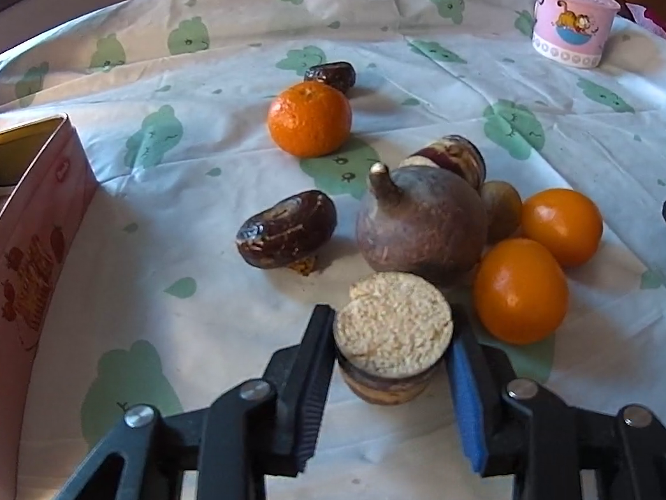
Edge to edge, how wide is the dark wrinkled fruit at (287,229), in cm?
about 3.9 centimetres
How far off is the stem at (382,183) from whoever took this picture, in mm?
about 122 millimetres
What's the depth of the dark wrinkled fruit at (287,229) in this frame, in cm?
about 13.7 centimetres
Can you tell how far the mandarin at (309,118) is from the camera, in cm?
about 19.5 centimetres
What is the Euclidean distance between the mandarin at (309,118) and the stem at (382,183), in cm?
about 9.2 centimetres
